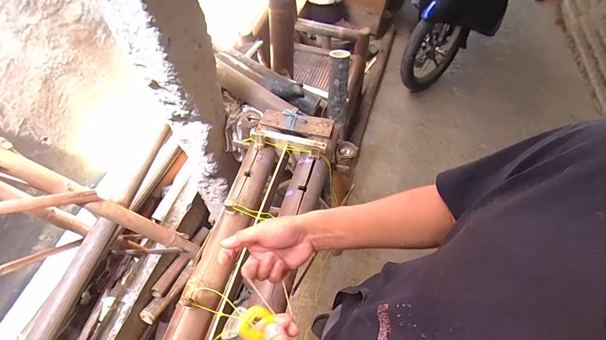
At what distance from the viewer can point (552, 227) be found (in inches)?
8.69

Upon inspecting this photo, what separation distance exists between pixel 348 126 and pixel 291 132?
1.302m

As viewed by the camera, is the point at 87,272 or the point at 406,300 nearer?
the point at 406,300

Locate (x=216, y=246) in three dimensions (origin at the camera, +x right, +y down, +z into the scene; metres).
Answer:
(-0.173, 0.152, 0.601)

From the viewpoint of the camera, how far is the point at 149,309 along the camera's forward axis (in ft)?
3.882

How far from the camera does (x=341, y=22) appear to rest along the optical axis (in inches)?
90.51

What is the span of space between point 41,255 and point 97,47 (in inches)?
33.52

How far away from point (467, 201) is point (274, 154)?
0.459 m

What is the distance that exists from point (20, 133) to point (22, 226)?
1.300 feet

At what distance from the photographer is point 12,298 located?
1.206 m

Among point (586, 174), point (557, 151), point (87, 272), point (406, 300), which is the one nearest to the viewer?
point (586, 174)

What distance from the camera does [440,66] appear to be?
2.264 meters

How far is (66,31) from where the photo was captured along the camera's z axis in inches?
44.10

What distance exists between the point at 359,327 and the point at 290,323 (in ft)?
0.391

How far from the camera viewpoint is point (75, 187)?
84.7 cm

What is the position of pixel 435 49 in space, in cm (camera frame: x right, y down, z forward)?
(90.9, -82.4, 206.9)

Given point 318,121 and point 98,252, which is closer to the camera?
point 318,121

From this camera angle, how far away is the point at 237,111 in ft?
3.459

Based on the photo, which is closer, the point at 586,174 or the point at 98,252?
the point at 586,174

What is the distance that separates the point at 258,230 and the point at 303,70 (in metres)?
1.598

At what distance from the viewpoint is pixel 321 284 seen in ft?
4.777

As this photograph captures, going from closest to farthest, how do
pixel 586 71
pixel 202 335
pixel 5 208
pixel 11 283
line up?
pixel 202 335, pixel 5 208, pixel 11 283, pixel 586 71

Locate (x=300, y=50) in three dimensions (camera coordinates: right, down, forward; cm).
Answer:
(-1.7, -81.2, 205.1)
